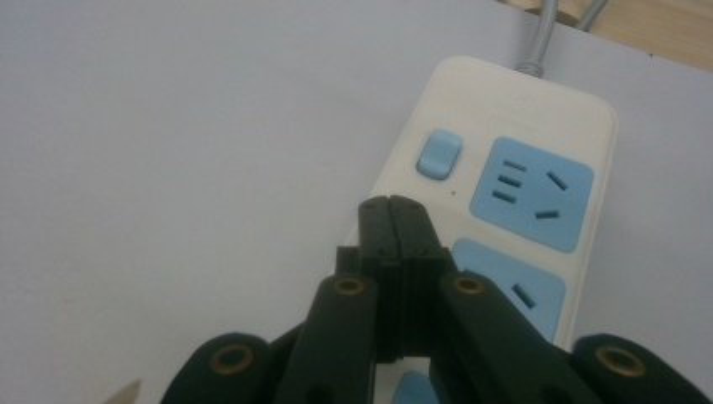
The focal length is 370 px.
[request] In this image, is pixel [155, 138] over 400 millimetres away from the camera?
[reply] no
[request] Camera-to-pixel [634, 322] range? A rough figure will do. Write numbers in words.
[reply] one hundred thirty-four millimetres
[request] Under 57 millimetres from the camera, pixel [584, 196]?
[reply] no
[request] Estimate the camera's range to pixel [500, 133]. A rough figure will do. Write numbers in words.
[reply] one hundred thirty-four millimetres
[request] What's the distance from my viewpoint to pixel [409, 54]? A rough figure will do. Write numbers in words.
[reply] one hundred ninety-three millimetres
